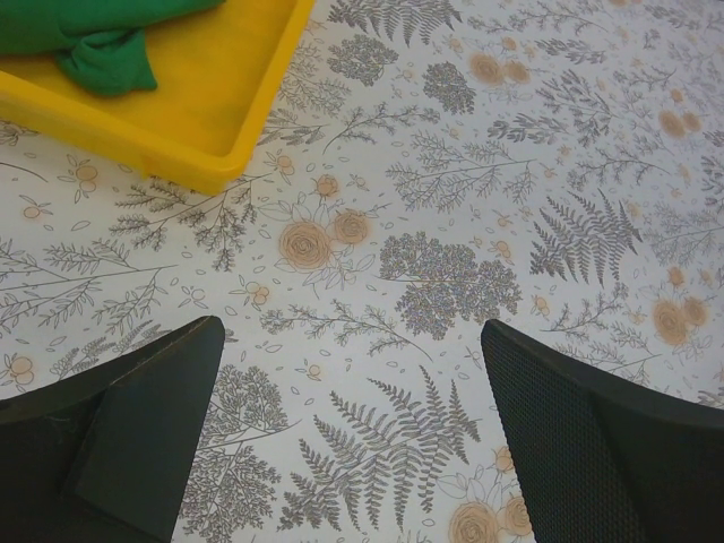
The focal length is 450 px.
Question: Project the fingertip-to-yellow tray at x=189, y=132 vector onto the approach axis: how long is it? [millimeters] No need to be exact. Spell it out.
Answer: two hundred eleven millimetres

Question: lateral delta fingertips to the yellow tray
[millimeters] No need to be exact. Spell it out.
Answer: left: one hundred twenty-three millimetres

Question: Looking down the gripper's axis, how far ahead of the tips is the green t-shirt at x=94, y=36? [millimeters] No need to be exact. Spell it out.
Answer: two hundred thirty-seven millimetres

